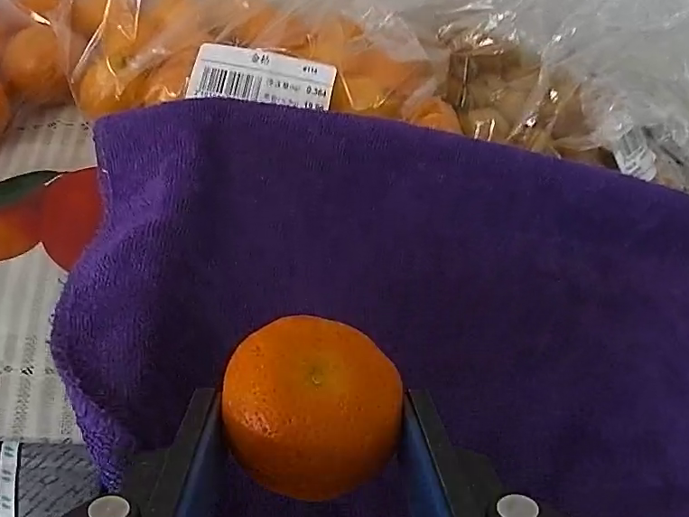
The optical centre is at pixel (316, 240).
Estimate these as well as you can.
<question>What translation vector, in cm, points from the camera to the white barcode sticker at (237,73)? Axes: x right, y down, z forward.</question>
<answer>(-2.8, -7.2, 20.3)</answer>
